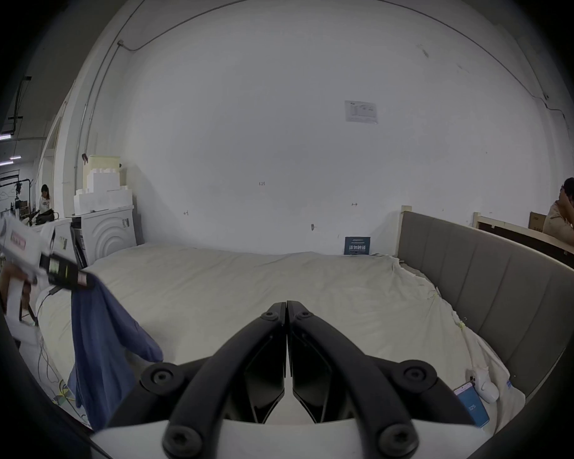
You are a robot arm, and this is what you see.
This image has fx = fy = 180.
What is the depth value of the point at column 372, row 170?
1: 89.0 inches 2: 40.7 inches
2

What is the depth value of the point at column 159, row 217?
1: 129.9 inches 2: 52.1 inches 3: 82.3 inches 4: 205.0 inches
2

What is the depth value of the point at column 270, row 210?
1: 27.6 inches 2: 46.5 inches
2

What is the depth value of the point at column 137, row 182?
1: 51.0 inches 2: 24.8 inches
1

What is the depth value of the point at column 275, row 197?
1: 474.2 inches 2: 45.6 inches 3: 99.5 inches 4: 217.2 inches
2

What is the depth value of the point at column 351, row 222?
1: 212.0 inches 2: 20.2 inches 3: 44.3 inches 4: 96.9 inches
3

